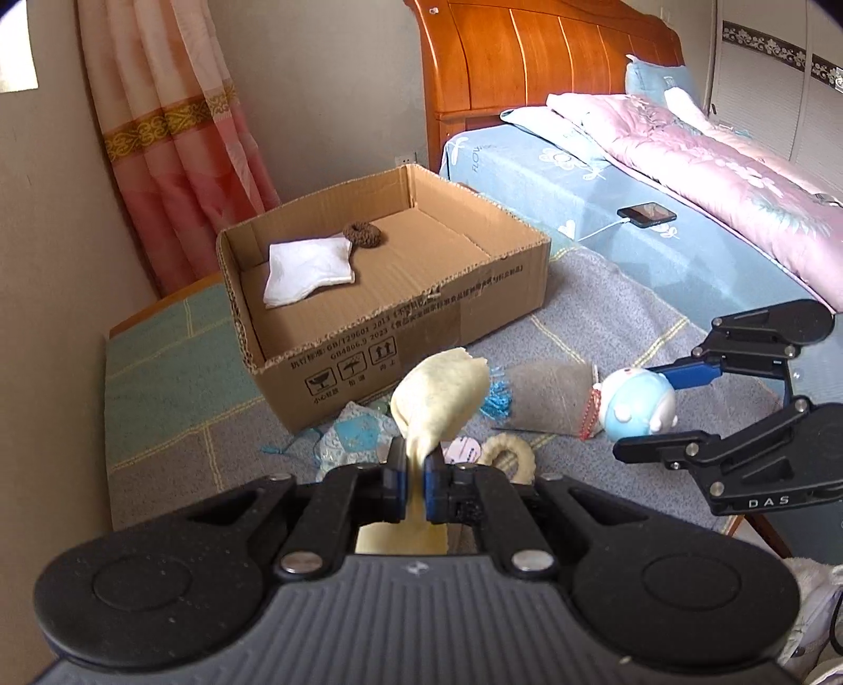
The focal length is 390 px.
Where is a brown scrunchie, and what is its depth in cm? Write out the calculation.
Position in the image: (364, 235)
Edges: (343, 235), (383, 234)
Size in pixels = √((383 - 343)² + (235 - 234)²) = 40 px
Real size ≈ 4.4 cm
Depth = focal length · real size / size in pixels = 390 · 4.4 / 40 = 42.9 cm
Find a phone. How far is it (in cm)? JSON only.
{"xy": [647, 214], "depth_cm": 70.6}
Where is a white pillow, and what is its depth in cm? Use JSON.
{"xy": [306, 272], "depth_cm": 37.6}
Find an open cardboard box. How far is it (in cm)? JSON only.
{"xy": [401, 338], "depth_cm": 27.4}
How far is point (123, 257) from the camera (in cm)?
54.5
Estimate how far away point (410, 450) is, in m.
0.139
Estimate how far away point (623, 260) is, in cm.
72.2
